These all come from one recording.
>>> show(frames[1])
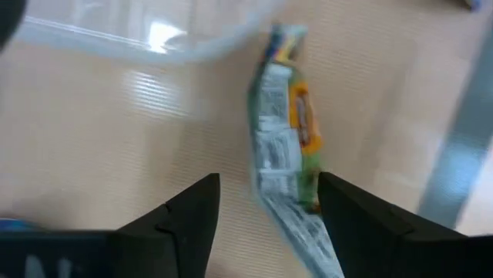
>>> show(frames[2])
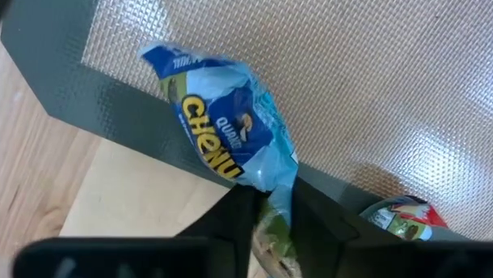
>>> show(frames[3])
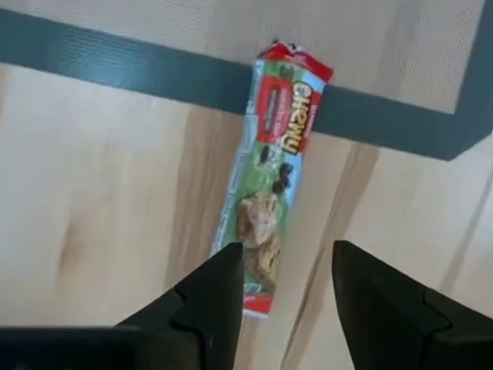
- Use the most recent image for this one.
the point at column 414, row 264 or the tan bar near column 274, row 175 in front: the tan bar near column 274, row 175
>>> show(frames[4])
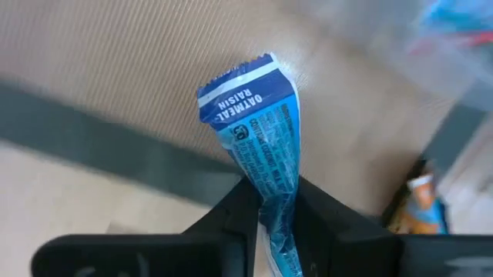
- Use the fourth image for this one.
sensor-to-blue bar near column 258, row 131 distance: 0.078 m
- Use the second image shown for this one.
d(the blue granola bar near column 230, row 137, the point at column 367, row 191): 0.087 m
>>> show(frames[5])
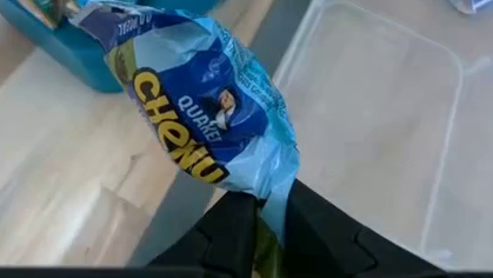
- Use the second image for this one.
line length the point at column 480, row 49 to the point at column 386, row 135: 0.052 m
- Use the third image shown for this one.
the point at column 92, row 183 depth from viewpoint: 0.211 m
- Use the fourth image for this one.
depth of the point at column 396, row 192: 0.145 m
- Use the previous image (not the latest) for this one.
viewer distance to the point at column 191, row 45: 0.100 m
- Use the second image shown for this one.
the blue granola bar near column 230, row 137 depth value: 0.085 m
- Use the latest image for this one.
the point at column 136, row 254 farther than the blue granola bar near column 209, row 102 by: 0.129 m
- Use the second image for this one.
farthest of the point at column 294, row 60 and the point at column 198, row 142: the point at column 294, row 60
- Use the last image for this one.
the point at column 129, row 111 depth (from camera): 0.247 m
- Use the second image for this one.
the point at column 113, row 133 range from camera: 0.118 m
